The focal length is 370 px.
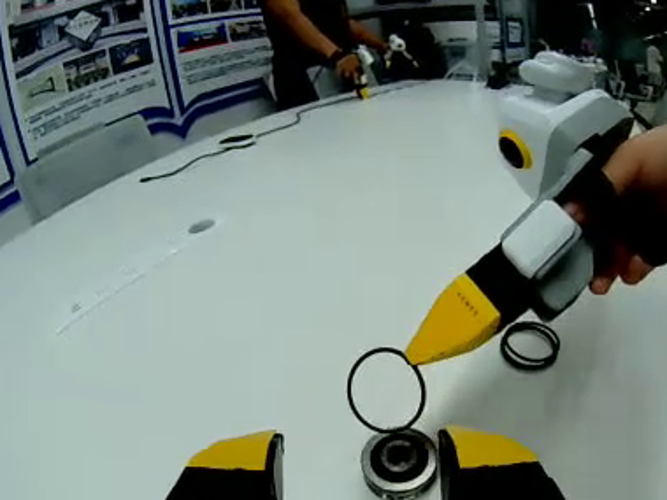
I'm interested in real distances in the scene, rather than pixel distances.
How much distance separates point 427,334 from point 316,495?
0.380 ft

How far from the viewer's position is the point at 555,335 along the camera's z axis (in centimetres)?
24.3

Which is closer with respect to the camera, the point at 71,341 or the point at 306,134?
the point at 71,341

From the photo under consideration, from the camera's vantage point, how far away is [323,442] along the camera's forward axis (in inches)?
8.27

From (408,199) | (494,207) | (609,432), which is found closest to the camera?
(609,432)

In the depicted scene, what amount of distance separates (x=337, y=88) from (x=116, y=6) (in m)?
1.428

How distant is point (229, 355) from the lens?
0.949ft

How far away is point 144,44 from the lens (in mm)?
1746

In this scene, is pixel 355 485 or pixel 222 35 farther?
pixel 222 35

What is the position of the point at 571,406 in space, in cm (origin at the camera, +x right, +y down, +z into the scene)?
(15.5, 10.2, 19.2)

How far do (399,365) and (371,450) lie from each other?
0.082 meters

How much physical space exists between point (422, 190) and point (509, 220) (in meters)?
0.141

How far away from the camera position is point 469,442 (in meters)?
0.089

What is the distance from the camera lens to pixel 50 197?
30.20 inches

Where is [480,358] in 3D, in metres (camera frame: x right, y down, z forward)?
(0.106, 0.079, 0.247)

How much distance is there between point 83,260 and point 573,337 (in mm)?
640

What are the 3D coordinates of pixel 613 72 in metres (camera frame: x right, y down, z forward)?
(4.155, -2.749, 3.955)

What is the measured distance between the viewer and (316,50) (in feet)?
4.203

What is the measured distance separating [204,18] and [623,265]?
101.15 inches

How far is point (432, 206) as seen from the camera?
464 millimetres

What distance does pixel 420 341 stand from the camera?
164mm

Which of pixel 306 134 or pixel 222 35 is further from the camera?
pixel 222 35

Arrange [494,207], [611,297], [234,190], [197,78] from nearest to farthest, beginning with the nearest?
[611,297], [494,207], [234,190], [197,78]
